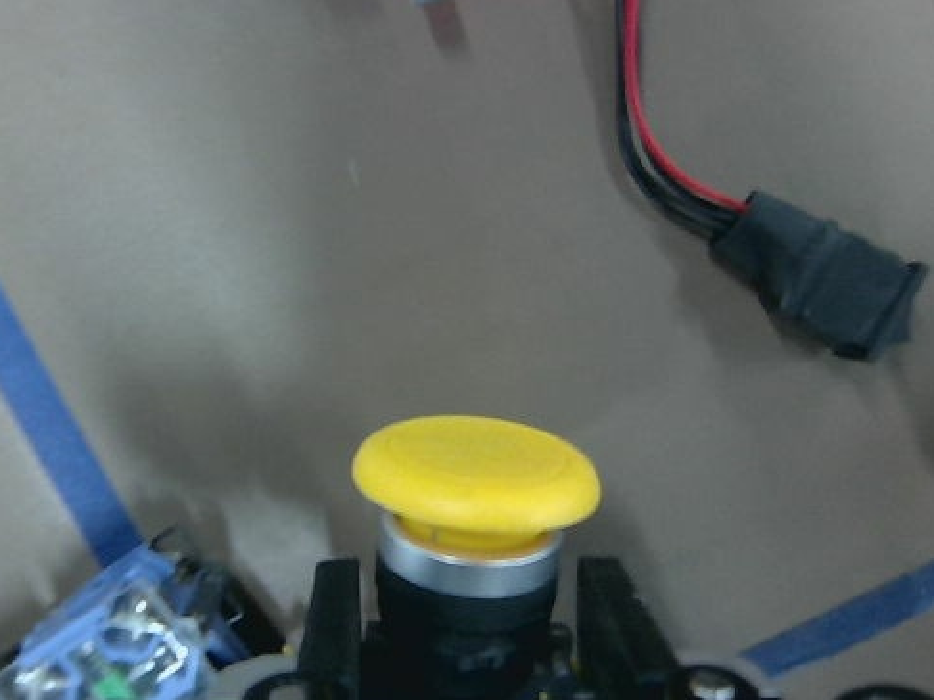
Relative to the camera, the yellow-capped button sits at a depth of 13.8 centimeters.
The maximum extent of the yellow-capped button is roughly 3.9 centimeters.
